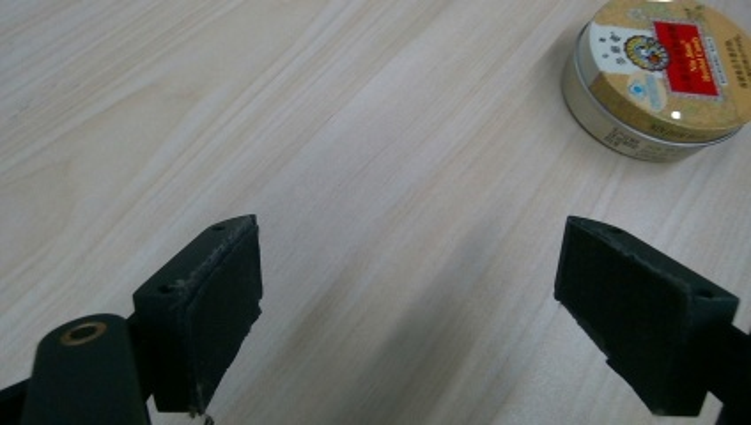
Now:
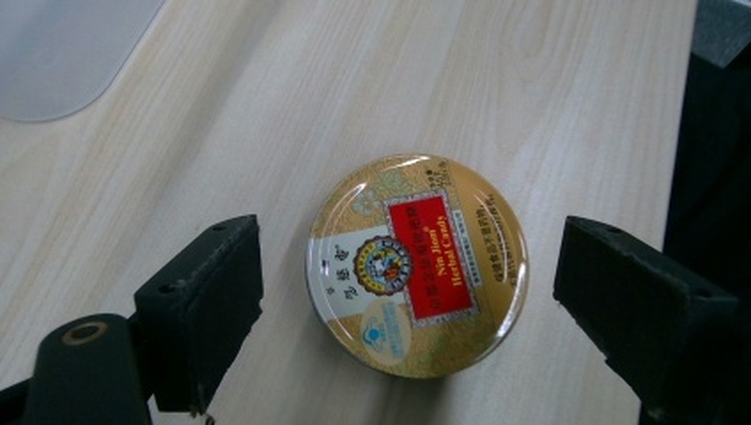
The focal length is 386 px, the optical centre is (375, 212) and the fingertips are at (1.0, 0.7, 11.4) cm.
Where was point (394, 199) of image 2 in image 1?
[657, 18]
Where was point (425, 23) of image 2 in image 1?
out of view
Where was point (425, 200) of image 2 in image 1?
[683, 25]
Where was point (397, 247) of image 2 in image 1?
[658, 45]
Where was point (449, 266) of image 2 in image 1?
[700, 67]
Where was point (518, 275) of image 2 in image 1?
out of view
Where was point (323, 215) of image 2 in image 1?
[602, 12]
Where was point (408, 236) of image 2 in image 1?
[668, 41]
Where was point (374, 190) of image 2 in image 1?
[642, 9]
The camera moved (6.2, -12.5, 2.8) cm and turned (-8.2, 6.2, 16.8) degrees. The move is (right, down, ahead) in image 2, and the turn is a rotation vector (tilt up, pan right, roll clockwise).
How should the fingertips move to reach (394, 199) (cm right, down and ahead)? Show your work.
Same point in image 1: (657, 18)
Lens distortion: small
Corrected for the turn = (657, 18) rotated by (8.2, -6.2, -16.8) degrees = (546, -114)
Disparity in y = -114 - 199 = -313 px
Pixels from centre = -114 - 212 = -326 px
Depth = (focal length * move down - pixels from centre * move ahead) / disparity = (386 * (-12.5) - (-326) * 2.8) / (-313) = (-4825 - (-912.8)) / (-313) = -3912.2 / (-313) = 12.5 cm
Right of the camera = (x - centre x) * depth / focal length = (394 - 375) * 12.5 / 386 = 0.6 cm
Down from the camera = (y - centre y) * depth / focal length = (199 - 212) * 12.5 / 386 = -0.4 cm
From the fingertips = (right, down, depth) - fingertips = (0.6, -0.4, 12.5) - (1.0, 0.7, 11.4) = (-0.4, -1.1, 1.1) cm
Between the fingers? maybe
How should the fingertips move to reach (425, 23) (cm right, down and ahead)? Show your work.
Same point in image 1: out of view, so can't triangulate
Depth ~ 17.2 cm
Right of the camera = (x - centre x) * depth / focal length = (425 - 375) * 17.2 / 386 = 2.2 cm
Down from the camera = (y - centre y) * depth / focal length = (23 - 212) * 17.2 / 386 = -8.4 cm
From the fingertips = (right, down, depth) - fingertips = (2.2, -8.4, 17.2) - (1.0, 0.7, 11.4) = (1.2, -9.1, 5.8) cm
Between the fingers? no
